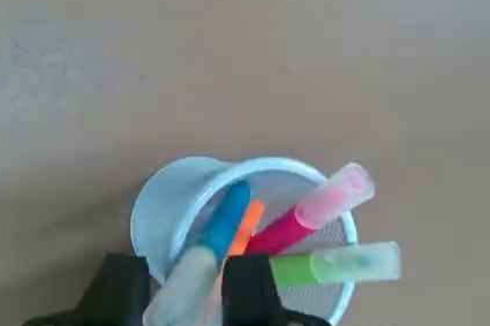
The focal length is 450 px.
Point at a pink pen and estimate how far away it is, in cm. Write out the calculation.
Position in the image: (349, 187)
Edge pixels: (299, 202), (318, 230)
Span in the image = sqrt((318 - 299)^2 + (230 - 202)^2) = 34 px
True span: about 1.5 cm
Depth = focal length * true span / span in the image = 450 * 1.5 / 34 = 19.9 cm
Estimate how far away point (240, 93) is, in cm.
28.5
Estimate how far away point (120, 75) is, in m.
0.257
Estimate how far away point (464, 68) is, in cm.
35.7
